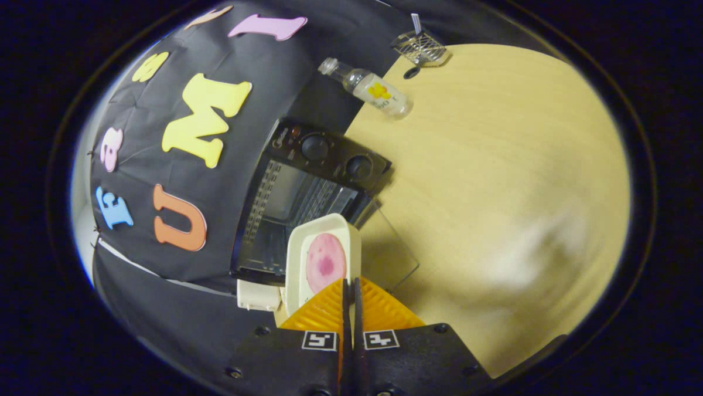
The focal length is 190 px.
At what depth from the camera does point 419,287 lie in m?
0.199

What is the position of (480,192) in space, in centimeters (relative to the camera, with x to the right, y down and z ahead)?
(14.9, -1.0, 17.9)

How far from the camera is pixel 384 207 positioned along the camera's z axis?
12.02 inches

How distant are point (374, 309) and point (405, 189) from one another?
0.222 m

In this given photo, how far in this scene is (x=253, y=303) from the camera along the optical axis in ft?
1.608

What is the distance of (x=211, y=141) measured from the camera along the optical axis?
0.494 meters

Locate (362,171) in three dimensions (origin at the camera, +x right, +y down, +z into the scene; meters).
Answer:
(0.017, -0.044, 0.268)

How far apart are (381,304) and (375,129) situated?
0.410m

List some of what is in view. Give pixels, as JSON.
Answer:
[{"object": "oven", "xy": [300, 196]}]

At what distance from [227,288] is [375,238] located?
1012 millimetres

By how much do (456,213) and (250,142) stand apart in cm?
62.9

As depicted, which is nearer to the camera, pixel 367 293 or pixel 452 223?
pixel 367 293

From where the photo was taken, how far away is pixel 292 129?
0.673 feet

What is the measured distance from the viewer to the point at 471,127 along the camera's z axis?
20.9cm

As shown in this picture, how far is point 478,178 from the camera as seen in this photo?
0.186 m

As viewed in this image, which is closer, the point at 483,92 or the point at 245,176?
the point at 483,92

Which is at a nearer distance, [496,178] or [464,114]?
[496,178]

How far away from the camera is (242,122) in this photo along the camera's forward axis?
507 mm
